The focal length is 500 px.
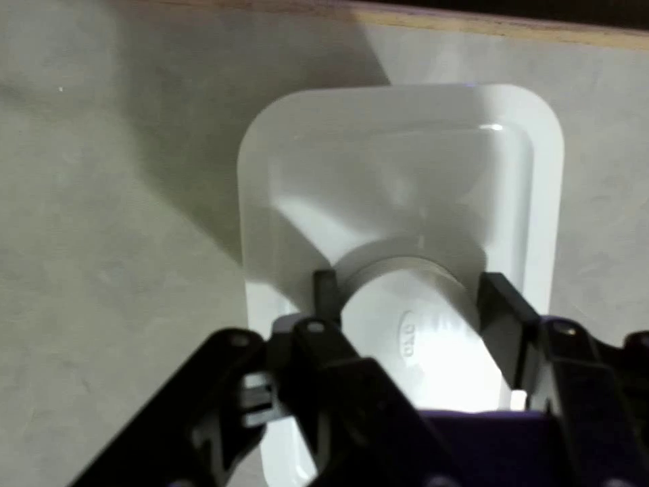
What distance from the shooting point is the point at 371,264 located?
0.551 ft

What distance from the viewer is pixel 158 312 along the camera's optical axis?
13.80 inches

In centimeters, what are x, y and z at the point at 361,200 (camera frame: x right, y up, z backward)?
(1.2, 1.4, -16.3)

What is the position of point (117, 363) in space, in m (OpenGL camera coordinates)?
(-0.150, -0.087, -0.359)

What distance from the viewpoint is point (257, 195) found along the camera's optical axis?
16.1 cm

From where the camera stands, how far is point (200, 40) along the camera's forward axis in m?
0.299

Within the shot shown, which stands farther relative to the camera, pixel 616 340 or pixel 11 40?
pixel 616 340

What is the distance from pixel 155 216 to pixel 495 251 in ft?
0.770

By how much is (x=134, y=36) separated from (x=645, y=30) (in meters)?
0.320

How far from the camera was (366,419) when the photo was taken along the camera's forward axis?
86mm

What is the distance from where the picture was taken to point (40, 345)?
0.351m

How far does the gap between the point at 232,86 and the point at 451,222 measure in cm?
19.5

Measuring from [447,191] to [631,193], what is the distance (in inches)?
10.20

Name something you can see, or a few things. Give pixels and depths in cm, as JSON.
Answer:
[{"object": "lid", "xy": [389, 155], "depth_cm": 16.0}, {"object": "raised round button", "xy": [406, 325], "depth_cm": 16.4}]

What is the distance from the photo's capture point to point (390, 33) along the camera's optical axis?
30.5cm

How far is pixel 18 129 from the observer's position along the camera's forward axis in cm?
30.7

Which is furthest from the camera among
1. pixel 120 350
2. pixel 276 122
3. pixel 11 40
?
pixel 120 350

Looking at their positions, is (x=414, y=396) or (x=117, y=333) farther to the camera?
(x=117, y=333)
